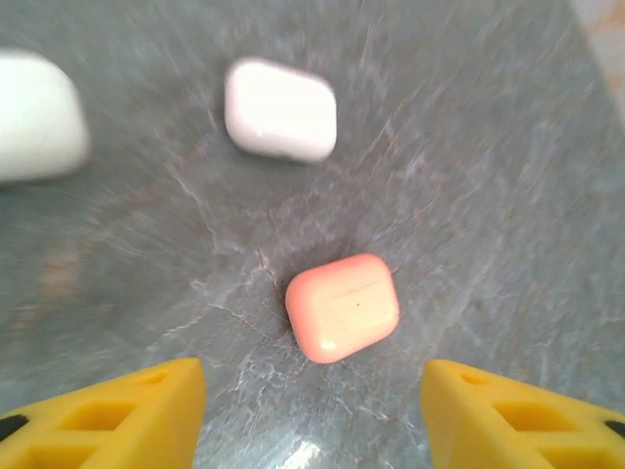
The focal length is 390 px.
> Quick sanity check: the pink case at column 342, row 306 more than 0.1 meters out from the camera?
Yes
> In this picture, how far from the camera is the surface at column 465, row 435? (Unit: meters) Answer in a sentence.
From where the picture was taken, the surface at column 465, row 435 is about 0.069 meters away.
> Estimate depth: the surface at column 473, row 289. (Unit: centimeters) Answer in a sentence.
The z-distance from the camera to the surface at column 473, row 289 is 25.8 centimeters.
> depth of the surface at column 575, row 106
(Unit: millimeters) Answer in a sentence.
From the viewpoint of this photo, the surface at column 575, row 106 is 386 millimeters away.
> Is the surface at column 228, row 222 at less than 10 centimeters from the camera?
No
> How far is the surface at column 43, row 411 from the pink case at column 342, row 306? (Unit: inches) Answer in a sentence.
The direct distance between the surface at column 43, row 411 and the pink case at column 342, row 306 works out to 5.2 inches.
